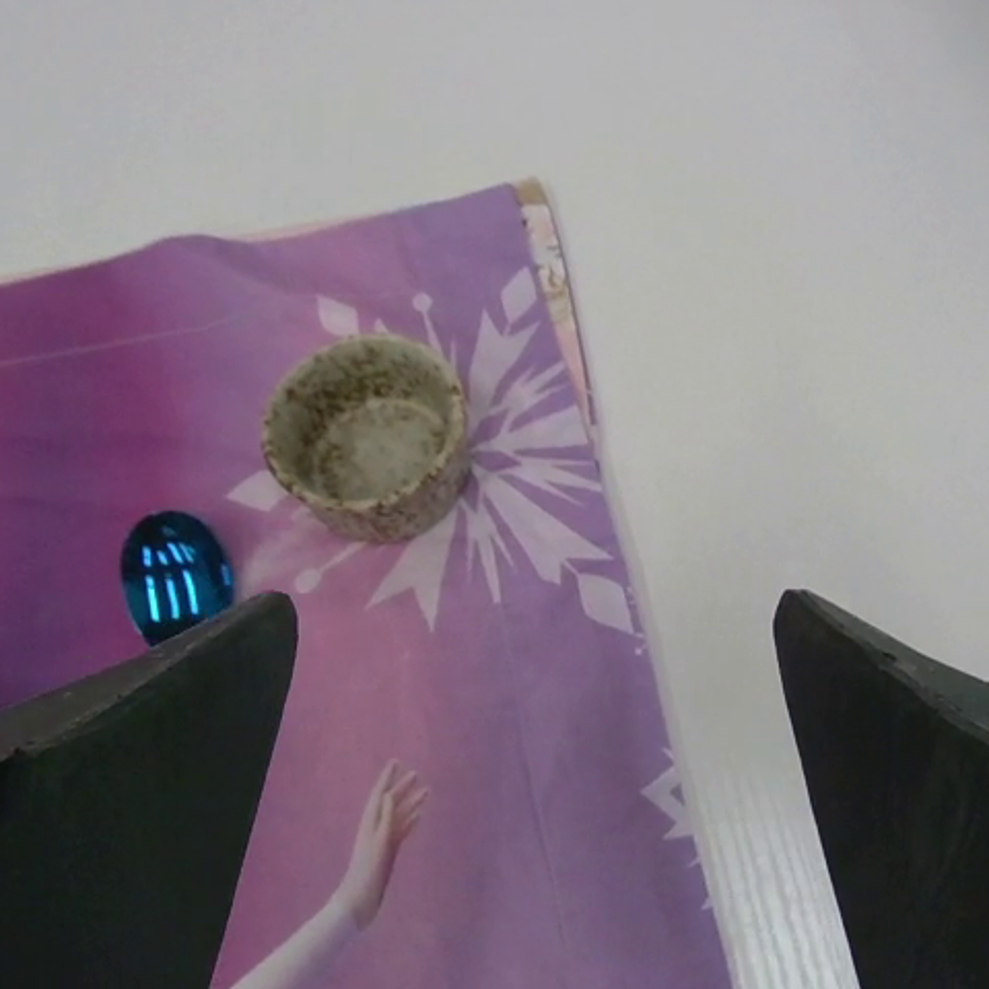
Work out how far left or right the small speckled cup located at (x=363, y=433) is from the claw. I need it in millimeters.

Left 69 mm.

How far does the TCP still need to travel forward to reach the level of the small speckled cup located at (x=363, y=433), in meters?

0.140 m.

